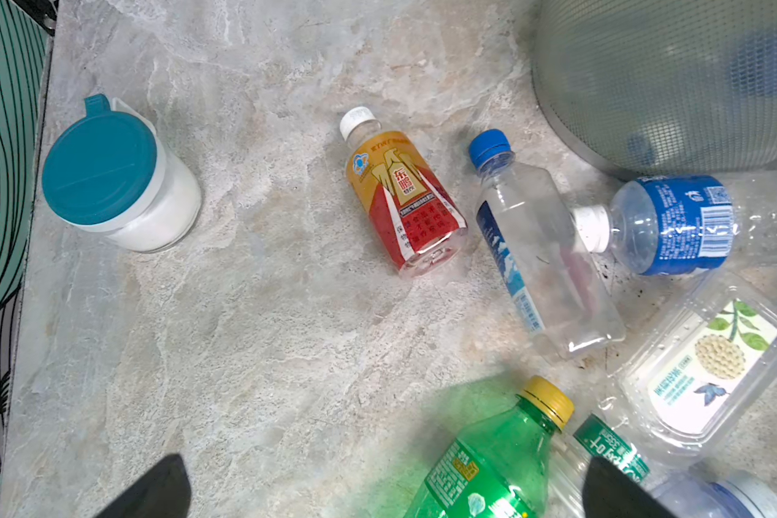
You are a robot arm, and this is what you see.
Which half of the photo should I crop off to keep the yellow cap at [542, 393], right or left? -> left
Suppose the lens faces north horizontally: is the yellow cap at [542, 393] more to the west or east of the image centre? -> east
